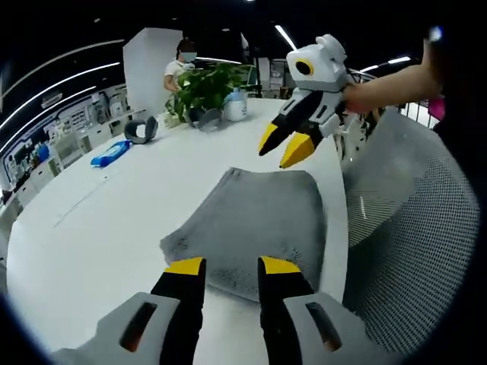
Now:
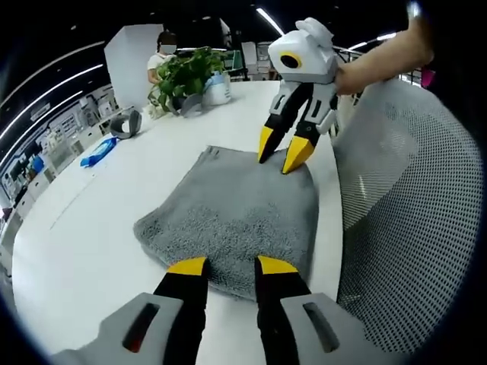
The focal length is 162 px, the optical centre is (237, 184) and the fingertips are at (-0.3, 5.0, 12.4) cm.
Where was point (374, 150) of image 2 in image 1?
[380, 177]
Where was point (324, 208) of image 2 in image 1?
[332, 227]
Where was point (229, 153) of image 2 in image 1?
[249, 175]
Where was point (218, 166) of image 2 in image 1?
[240, 186]
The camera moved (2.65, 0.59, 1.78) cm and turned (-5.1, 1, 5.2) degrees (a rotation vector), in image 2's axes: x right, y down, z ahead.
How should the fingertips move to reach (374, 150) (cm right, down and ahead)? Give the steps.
In image 1: (380, 177)
Lens distortion: too large to triangulate
Depth by eye: about 16.9 cm
Right of the camera: about 20.1 cm
Down from the camera: about -5.0 cm
From the fingertips = (right, down, depth) - fingertips = (20.1, -5.0, 16.9) - (-0.3, 5.0, 12.4) = (20.4, -10.0, 4.5) cm
Is that point where the fingertips would close? no
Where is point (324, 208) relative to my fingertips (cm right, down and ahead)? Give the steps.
In image 1: (332, 227)
Lens distortion: too large to triangulate
Depth by eye: about 18.3 cm
Right of the camera: about 11.1 cm
Down from the camera: about 3.1 cm
From the fingertips = (right, down, depth) - fingertips = (11.1, 3.1, 18.3) - (-0.3, 5.0, 12.4) = (11.4, -1.9, 5.9) cm
Is that point where the fingertips would close? no
